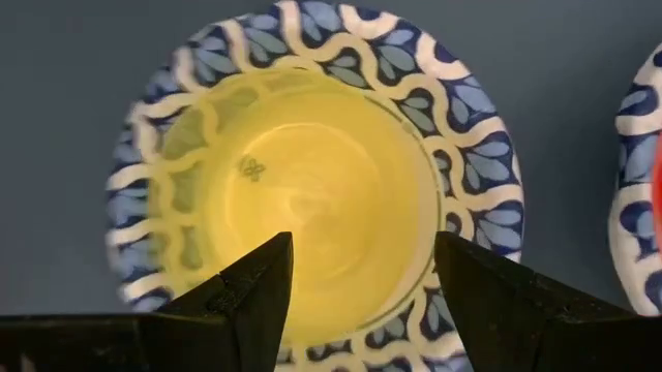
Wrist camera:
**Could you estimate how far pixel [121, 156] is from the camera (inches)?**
6.2 inches.

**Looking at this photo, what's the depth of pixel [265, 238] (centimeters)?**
19.0 centimeters.

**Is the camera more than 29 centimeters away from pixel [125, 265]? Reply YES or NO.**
NO.

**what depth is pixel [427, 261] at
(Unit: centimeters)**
15.9 centimeters.

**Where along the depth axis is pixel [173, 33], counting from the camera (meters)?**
0.201 meters.

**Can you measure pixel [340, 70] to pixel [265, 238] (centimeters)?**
9.9 centimeters.

